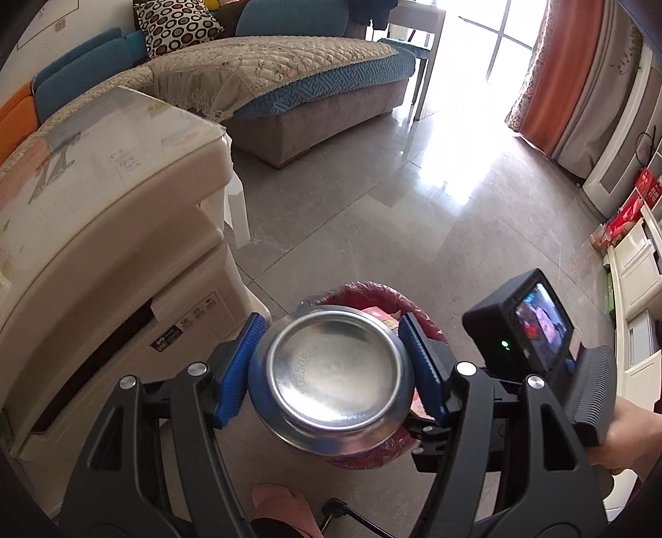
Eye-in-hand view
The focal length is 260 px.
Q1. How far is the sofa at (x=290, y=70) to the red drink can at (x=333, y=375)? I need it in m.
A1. 0.714

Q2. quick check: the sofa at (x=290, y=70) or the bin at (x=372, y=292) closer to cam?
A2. bin

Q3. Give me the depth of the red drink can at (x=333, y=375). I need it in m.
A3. 0.084

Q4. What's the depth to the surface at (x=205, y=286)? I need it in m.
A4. 0.280

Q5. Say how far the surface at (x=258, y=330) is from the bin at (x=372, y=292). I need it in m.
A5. 0.253

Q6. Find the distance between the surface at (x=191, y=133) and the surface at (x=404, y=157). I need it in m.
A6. 0.988

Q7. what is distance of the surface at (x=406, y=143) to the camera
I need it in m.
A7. 1.083

